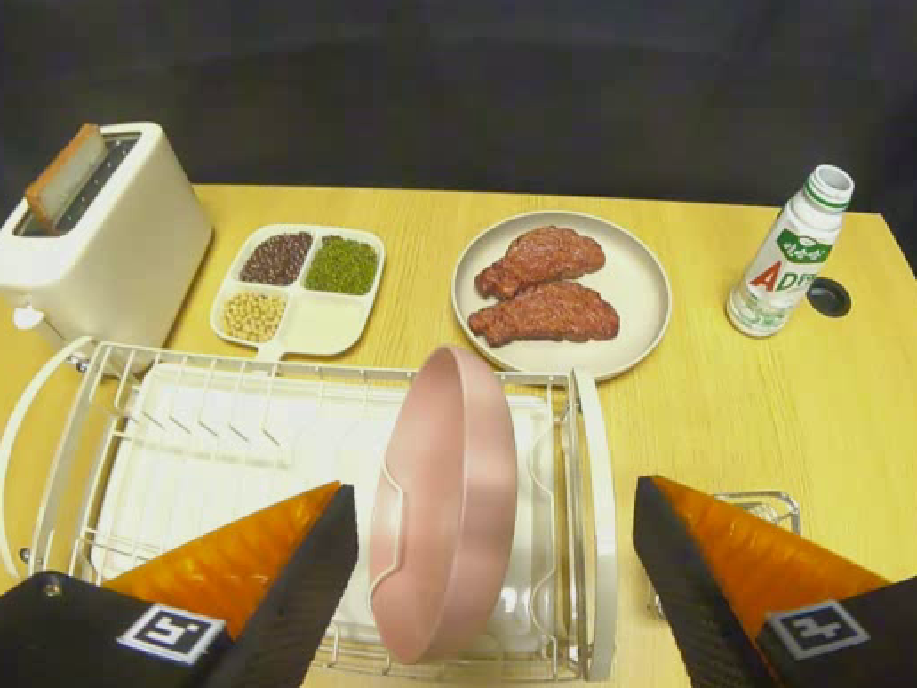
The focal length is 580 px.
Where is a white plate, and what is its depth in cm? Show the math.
Position in the image: (633, 278)
Endpoints: (452, 282), (671, 304)
Size in pixels = √((671 − 452)² + (304 − 282)²) = 220 px
True size ≈ 20.6 cm
Depth = focal length × true size / size in pixels = 580 × 20.6 / 220 = 54.3 cm
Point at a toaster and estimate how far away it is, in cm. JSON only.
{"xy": [87, 265], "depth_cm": 37.7}
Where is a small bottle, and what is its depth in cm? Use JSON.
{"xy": [782, 269], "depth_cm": 43.9}
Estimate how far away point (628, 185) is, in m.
0.673
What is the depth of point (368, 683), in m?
0.279
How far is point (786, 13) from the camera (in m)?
0.487
